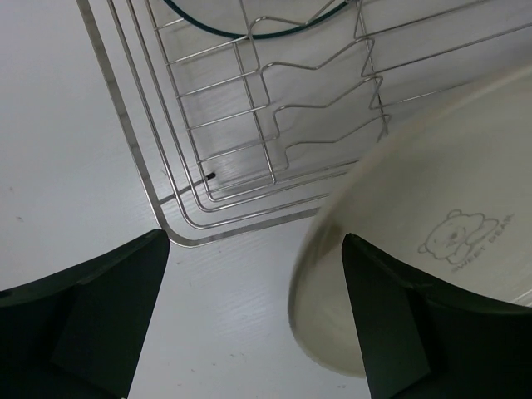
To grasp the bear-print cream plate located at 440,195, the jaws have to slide right.
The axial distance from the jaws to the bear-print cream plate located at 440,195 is 0.8 in.
